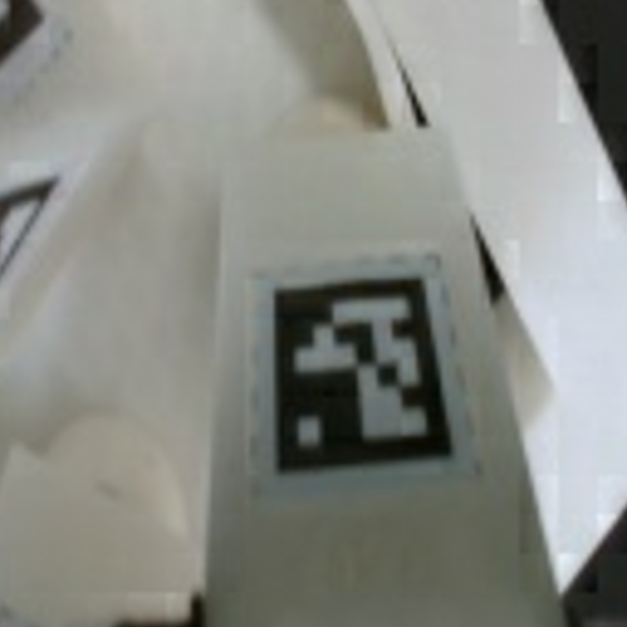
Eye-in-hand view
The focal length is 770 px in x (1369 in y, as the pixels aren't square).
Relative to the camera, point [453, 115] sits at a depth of 126 millimetres.
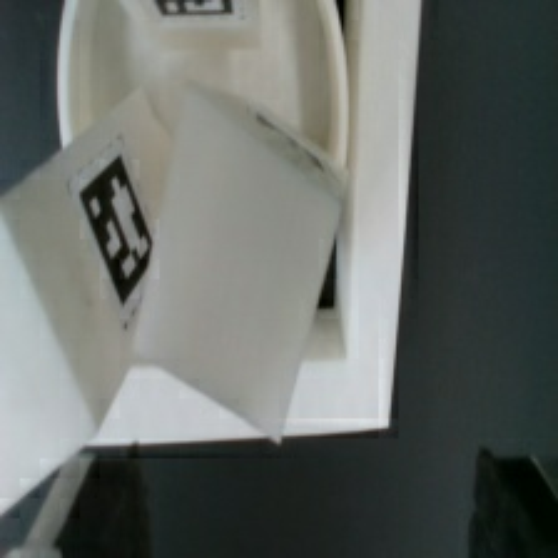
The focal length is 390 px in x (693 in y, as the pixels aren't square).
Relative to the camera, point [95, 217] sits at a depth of 109 millimetres.
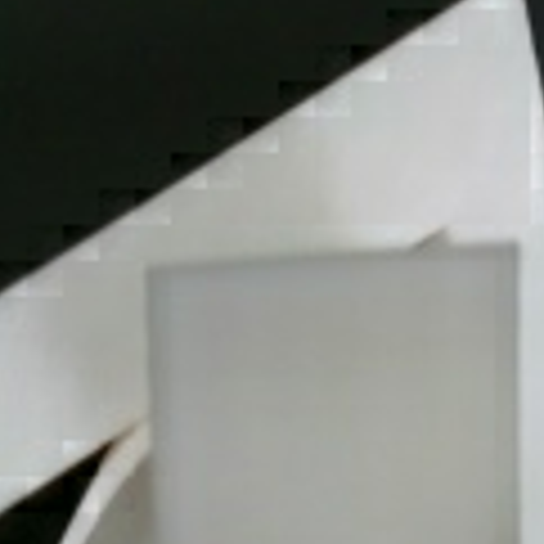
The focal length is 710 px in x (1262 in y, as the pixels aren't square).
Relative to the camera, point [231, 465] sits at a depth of 78 millimetres.
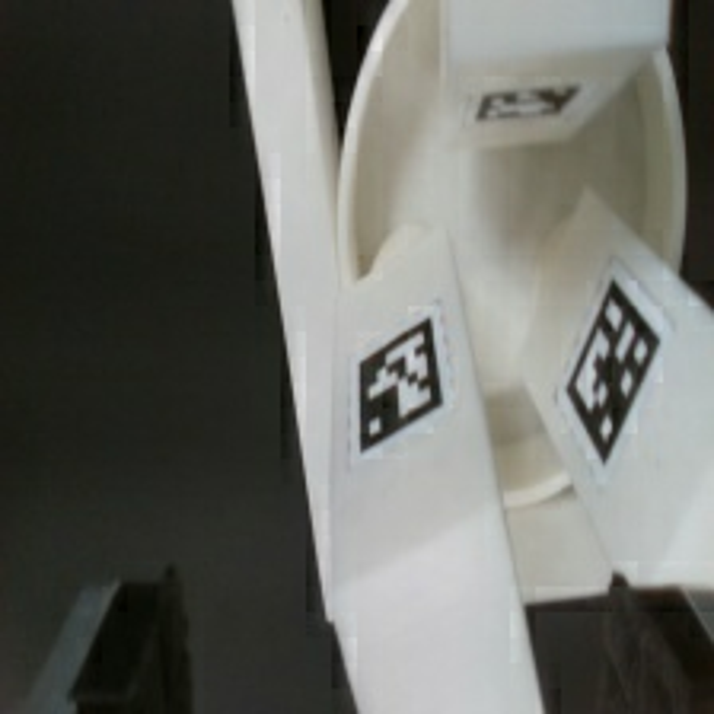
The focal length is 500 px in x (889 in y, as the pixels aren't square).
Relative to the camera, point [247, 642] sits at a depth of 232 millimetres.
